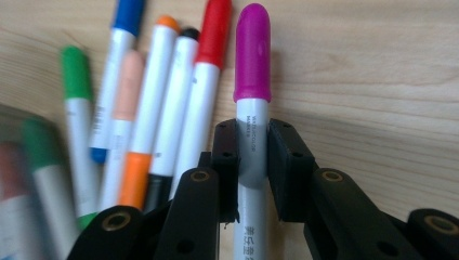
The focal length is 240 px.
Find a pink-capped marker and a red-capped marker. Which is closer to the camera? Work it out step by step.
Pink-capped marker: pixel (252, 92), depth ≈ 9.5 cm
Red-capped marker: pixel (217, 16), depth ≈ 13.4 cm
Comparison: 9.5 < 13.4
Closer to the camera: pink-capped marker
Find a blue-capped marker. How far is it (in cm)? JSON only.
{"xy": [127, 22], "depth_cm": 16.0}
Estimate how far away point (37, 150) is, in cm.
16.3
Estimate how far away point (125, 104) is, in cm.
14.8
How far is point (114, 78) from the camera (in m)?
0.15
